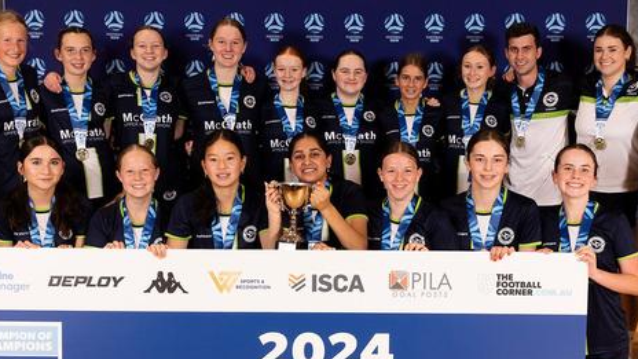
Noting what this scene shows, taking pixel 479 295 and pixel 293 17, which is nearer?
pixel 479 295

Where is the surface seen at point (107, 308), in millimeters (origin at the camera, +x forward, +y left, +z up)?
(3489, 834, -511)

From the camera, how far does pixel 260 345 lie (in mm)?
3510

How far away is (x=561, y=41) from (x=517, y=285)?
297 cm

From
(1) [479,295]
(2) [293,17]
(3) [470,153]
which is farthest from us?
(2) [293,17]

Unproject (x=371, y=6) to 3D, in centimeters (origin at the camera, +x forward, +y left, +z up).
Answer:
(602, -36, 117)

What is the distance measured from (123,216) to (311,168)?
3.26 ft

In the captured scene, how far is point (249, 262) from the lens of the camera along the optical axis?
137 inches

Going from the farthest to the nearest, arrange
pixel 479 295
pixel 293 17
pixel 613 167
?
pixel 293 17 → pixel 613 167 → pixel 479 295

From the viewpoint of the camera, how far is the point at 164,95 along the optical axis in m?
5.31

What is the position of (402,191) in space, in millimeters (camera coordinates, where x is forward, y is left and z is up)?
(4157, -390, -58)

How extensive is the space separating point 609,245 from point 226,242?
70.0 inches

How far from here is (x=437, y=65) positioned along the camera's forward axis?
6.05 m

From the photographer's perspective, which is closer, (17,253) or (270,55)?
(17,253)

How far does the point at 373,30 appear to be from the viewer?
602 centimetres

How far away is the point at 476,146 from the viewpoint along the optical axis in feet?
13.5

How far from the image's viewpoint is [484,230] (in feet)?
13.5

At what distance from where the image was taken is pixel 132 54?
5403 millimetres

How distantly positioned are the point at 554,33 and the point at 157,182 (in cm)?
282

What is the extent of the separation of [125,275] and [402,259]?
3.58 feet

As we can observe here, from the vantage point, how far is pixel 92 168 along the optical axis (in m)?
5.16

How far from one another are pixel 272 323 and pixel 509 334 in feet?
3.09

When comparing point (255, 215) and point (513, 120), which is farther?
point (513, 120)
